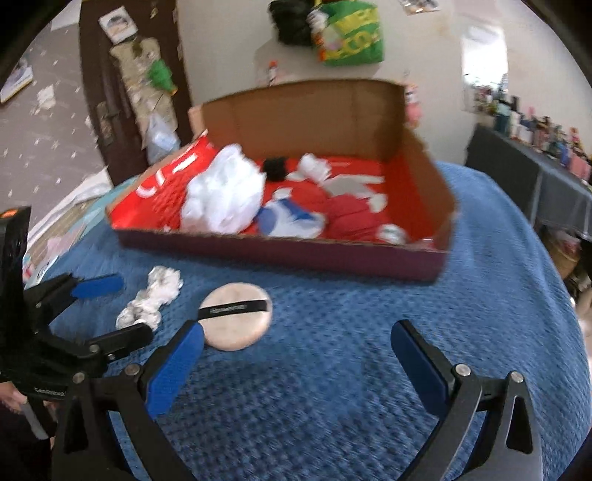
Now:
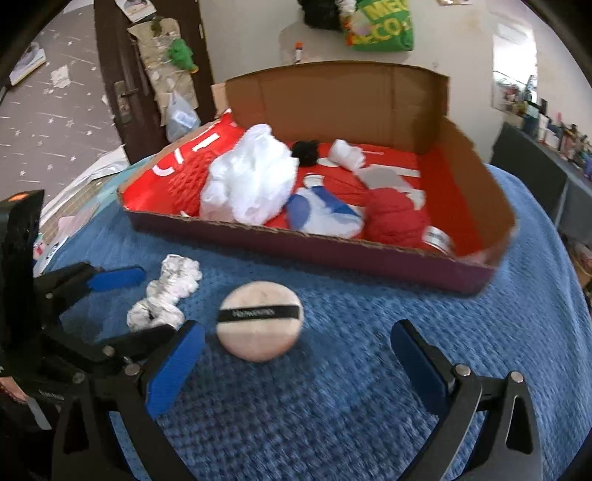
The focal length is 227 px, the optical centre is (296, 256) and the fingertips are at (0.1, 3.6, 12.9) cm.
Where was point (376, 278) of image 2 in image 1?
[338, 274]
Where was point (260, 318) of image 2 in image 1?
[234, 312]
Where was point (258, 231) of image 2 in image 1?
[229, 238]
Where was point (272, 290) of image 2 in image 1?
[244, 289]
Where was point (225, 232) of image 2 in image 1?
[200, 242]
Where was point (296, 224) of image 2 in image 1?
[265, 232]
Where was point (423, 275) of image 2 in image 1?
[380, 266]
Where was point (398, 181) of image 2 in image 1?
[361, 188]
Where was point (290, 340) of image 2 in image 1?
[260, 330]
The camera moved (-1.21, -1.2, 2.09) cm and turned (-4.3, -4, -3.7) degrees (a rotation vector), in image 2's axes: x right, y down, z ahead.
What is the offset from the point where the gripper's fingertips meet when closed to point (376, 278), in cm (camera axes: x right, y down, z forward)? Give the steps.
Same point in image 1: (338, 274)
Lens distortion: too large to triangulate
Depth ≈ 15.0 cm
Right of the camera ≈ 5.5 cm
Down from the camera ≈ 1.5 cm
From the fingertips = (right, down, depth) − fingertips = (5.5, 1.5, 15.0) − (0.1, 3.6, 12.9) = (5.4, -2.1, 2.1) cm
Between the fingers? no
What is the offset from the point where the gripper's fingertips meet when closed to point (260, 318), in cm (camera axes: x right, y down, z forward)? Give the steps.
Same point in image 1: (234, 312)
Lens distortion: small
With the camera's turn undone = (234, 312) rotated by (4.3, 4, 3.7) degrees = (249, 290)
Shift in y = 290 − 318 = -28 px
Pixels from centre = 290 − 256 = 34 px
Depth = (focal length × move down − pixels from centre × move ahead) ÷ shift = (227 × (-1.2) − 34 × 2.09) ÷ (-28) = (-272.4 − 71.06) ÷ (-28) = -343.46 ÷ (-28) = 12.3 cm
Right of the camera = (x − centre x) × depth ÷ focal length = (260 − 296) × 12.3 ÷ 227 = -2.0 cm
Down from the camera = (y − centre y) × depth ÷ focal length = (318 − 256) × 12.3 ÷ 227 = 3.4 cm
From the fingertips = (right, down, depth) − fingertips = (-2.0, 3.4, 12.3) − (0.1, 3.6, 12.9) = (-2.1, -0.2, -0.6) cm
Between the fingers? maybe
